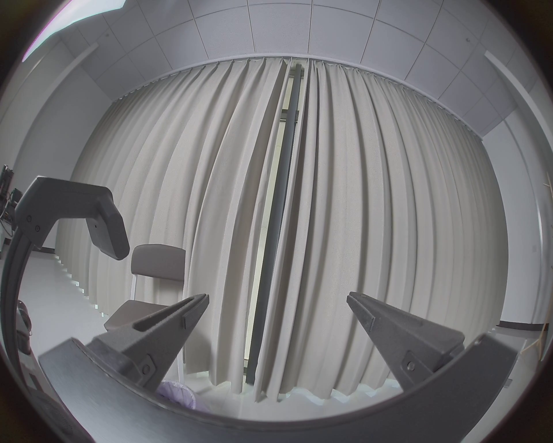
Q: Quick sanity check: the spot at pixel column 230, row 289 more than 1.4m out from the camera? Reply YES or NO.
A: NO
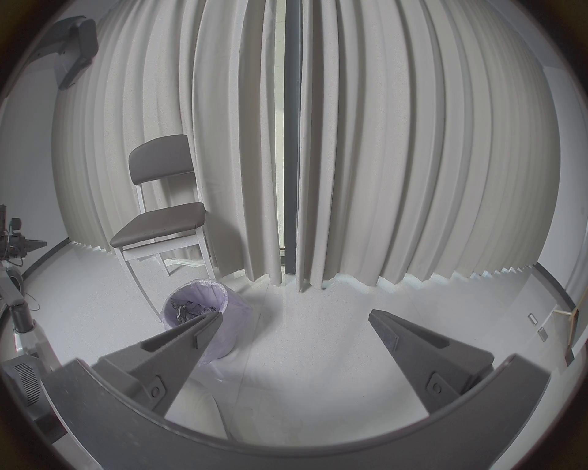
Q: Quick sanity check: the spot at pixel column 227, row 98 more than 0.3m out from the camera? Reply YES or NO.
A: YES
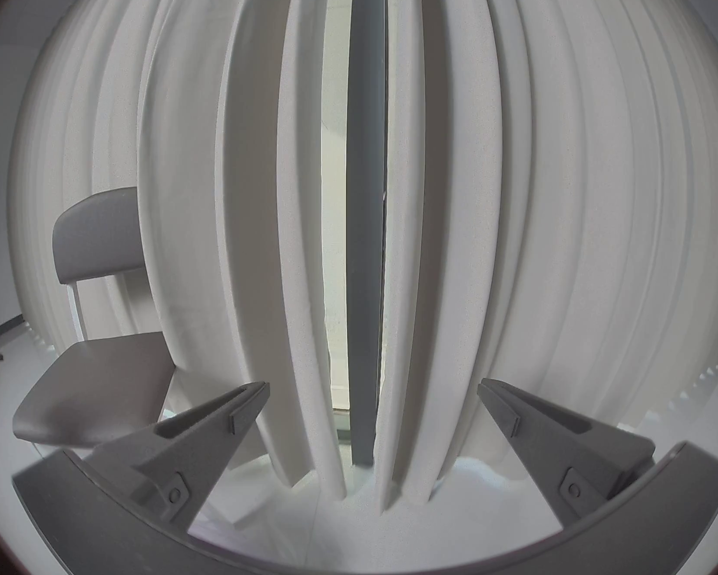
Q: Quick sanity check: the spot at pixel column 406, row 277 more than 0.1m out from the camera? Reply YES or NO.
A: YES
